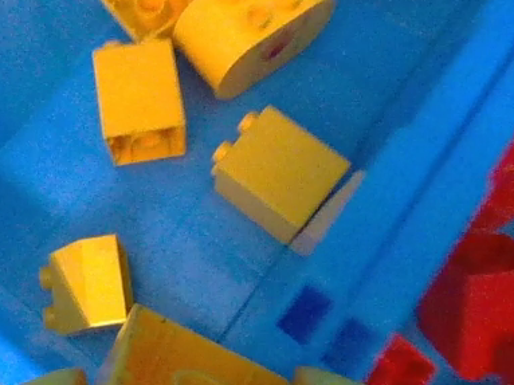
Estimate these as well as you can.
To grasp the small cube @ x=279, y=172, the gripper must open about 4 cm.
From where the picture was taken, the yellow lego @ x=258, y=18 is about 20 cm away.
